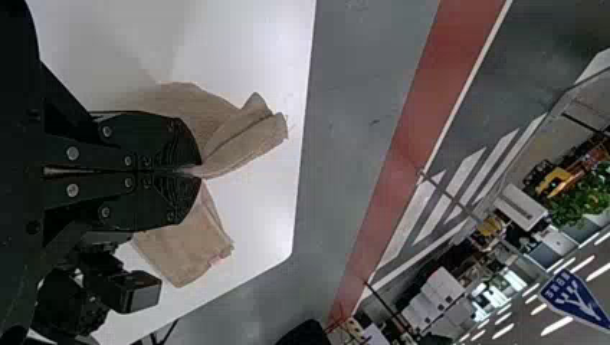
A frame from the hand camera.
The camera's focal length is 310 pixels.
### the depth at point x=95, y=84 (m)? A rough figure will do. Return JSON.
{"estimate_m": 0.4}

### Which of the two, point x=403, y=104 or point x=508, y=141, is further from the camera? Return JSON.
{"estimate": "point x=508, y=141"}

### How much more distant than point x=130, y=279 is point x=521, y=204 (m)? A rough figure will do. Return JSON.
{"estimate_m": 6.3}

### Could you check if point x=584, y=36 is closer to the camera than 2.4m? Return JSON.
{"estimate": false}

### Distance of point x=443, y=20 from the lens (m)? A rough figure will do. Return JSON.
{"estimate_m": 2.1}

